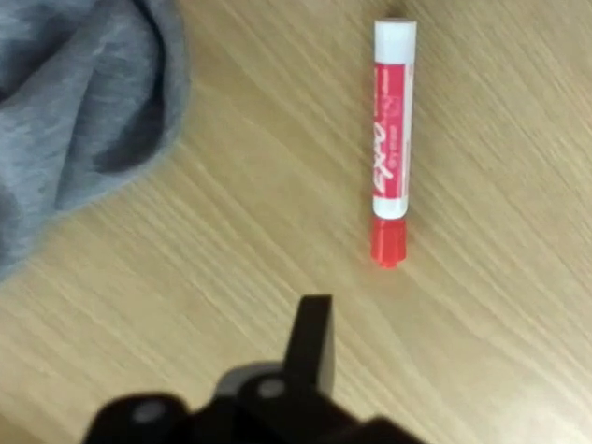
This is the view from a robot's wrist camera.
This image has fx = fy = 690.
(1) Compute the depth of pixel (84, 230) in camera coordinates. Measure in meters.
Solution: about 0.350 m
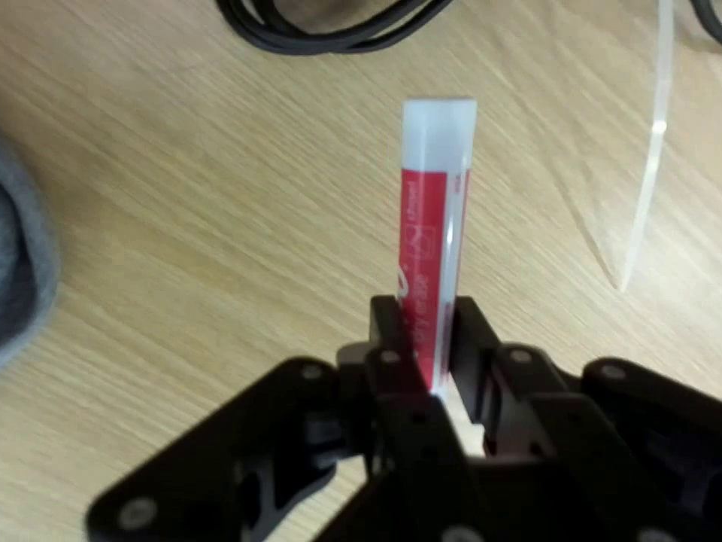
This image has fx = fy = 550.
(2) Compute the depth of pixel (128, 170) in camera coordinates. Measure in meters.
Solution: about 0.225 m
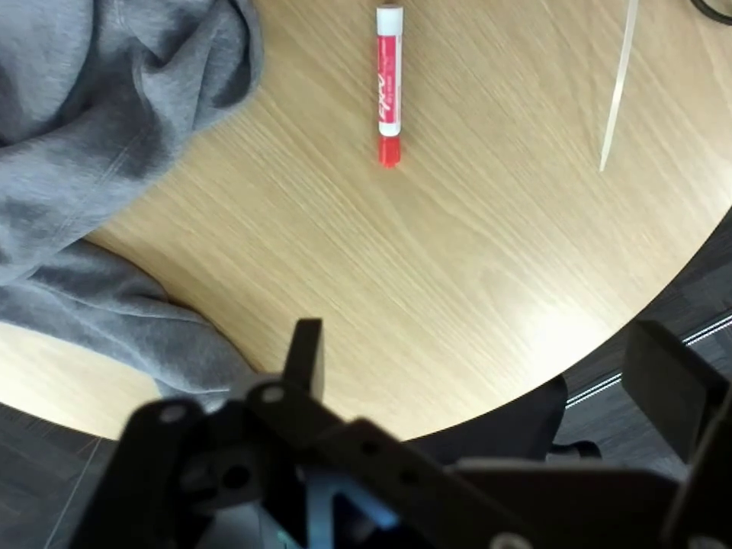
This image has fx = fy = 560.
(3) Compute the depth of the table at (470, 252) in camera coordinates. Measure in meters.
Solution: about 0.513 m
